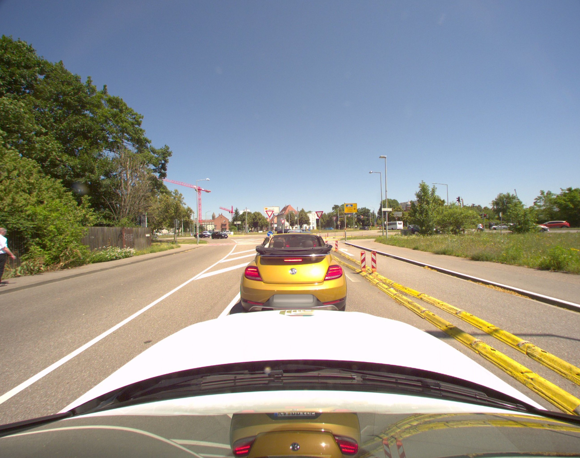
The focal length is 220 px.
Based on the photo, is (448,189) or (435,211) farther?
(448,189)

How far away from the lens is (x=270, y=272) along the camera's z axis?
3.42 metres

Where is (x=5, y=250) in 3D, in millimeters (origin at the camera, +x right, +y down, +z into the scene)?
(-8982, 710, 6753)

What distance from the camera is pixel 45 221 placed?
11009 millimetres

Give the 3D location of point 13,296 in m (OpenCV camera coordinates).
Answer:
(-7.87, 1.90, 6.09)

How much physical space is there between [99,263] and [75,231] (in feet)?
6.88

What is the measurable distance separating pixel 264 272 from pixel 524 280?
6.61m

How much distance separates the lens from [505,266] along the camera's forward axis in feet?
23.5

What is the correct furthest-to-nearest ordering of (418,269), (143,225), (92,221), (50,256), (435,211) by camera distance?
(435,211), (143,225), (92,221), (50,256), (418,269)

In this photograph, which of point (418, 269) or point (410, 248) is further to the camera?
point (410, 248)

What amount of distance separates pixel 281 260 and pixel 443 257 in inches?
364

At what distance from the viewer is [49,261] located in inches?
382

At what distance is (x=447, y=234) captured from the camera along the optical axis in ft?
71.4

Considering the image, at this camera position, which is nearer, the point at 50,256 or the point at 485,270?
the point at 485,270

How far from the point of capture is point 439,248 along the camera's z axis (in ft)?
35.4

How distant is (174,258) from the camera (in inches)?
550

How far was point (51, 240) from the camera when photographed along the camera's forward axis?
10.3 m

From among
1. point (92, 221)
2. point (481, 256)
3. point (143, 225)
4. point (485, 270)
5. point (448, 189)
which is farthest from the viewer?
point (448, 189)

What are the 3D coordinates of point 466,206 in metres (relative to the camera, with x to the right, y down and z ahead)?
(18.55, -2.20, 23.35)

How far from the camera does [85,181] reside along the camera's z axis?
15.3 meters

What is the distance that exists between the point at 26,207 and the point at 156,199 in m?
33.3

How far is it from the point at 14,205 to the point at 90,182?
233 inches

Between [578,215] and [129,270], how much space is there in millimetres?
75249
